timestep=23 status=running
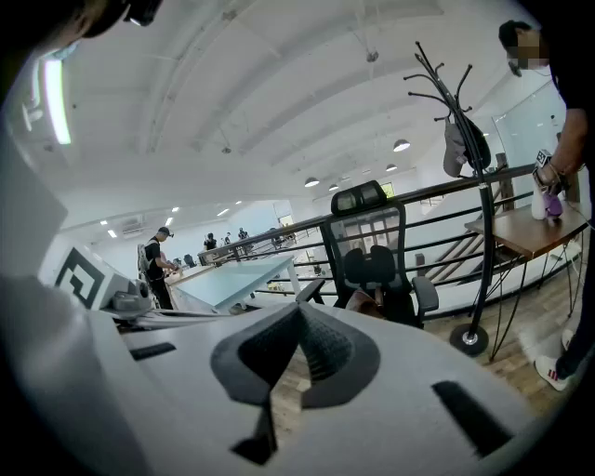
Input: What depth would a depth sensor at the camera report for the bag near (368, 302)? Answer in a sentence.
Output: The camera is 0.7 metres from the bag near (368, 302).
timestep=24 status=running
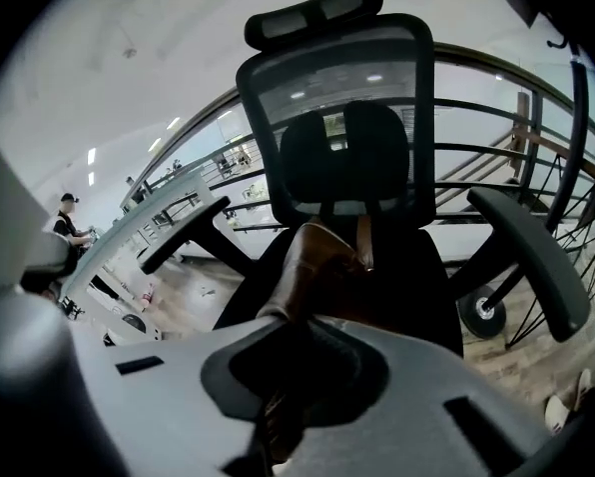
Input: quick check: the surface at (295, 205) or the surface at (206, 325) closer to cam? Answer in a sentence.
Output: The closer one is the surface at (295, 205).
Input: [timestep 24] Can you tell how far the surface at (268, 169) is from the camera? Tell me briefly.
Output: About 0.4 metres.
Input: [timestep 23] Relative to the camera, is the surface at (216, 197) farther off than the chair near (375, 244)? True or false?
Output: true
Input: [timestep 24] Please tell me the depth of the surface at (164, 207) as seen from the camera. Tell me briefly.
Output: Depth: 0.5 metres.
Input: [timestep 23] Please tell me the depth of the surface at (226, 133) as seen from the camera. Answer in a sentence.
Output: That's 2.6 metres.
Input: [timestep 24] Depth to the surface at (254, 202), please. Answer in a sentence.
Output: That's 0.9 metres.
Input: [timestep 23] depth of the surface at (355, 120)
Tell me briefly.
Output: 3.0 metres from the camera.
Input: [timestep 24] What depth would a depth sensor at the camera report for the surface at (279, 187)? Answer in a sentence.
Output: The camera is 0.4 metres from the surface at (279, 187).
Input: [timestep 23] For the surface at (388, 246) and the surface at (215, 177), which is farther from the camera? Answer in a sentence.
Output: The farther one is the surface at (215, 177).
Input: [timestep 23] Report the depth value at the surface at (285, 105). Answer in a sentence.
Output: Its depth is about 2.4 metres.
